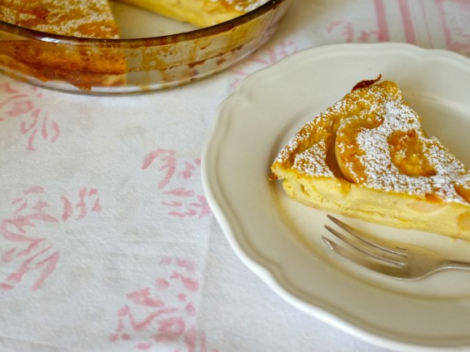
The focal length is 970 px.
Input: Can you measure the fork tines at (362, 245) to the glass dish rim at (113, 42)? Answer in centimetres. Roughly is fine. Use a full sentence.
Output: A straight line from the fork tines at (362, 245) to the glass dish rim at (113, 42) would be 18 centimetres long.
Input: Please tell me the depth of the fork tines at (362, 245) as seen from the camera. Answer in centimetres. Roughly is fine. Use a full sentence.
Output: Seen from the camera, the fork tines at (362, 245) lies at a depth of 49 centimetres.
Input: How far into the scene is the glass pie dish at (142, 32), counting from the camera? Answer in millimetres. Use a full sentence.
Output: The camera is separated from the glass pie dish at (142, 32) by 643 millimetres.
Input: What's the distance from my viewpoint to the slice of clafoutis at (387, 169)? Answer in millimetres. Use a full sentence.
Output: The slice of clafoutis at (387, 169) has a depth from the camera of 510 millimetres.
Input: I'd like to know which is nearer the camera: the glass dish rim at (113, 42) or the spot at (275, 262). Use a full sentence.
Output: Measured from the camera, the closer of the glass dish rim at (113, 42) and the spot at (275, 262) is the spot at (275, 262).
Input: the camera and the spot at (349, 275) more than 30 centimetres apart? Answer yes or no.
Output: yes
